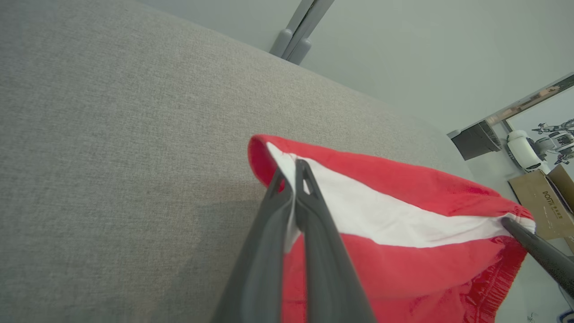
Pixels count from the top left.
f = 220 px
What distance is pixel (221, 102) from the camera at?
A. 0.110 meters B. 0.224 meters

B

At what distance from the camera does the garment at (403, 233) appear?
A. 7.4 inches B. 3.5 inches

A

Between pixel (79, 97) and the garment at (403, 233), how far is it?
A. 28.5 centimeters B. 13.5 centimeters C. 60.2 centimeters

A

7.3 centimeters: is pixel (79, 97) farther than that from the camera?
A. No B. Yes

B

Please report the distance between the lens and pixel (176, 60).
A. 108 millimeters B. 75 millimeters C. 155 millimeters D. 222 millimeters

D

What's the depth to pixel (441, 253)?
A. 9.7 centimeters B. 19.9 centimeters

B

